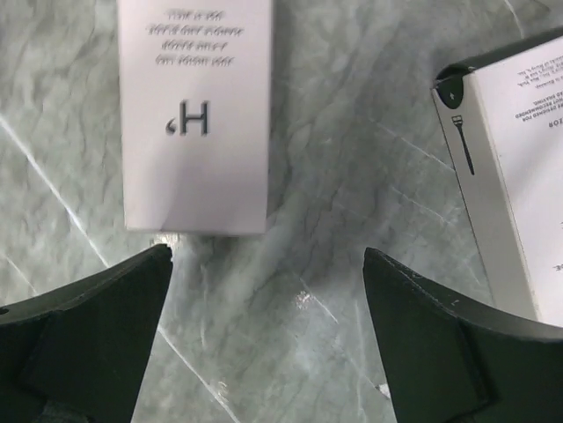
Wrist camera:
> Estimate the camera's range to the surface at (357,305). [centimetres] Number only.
17.9
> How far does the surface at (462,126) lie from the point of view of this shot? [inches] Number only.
5.8
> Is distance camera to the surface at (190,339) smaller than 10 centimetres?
No
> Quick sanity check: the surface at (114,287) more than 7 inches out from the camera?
No
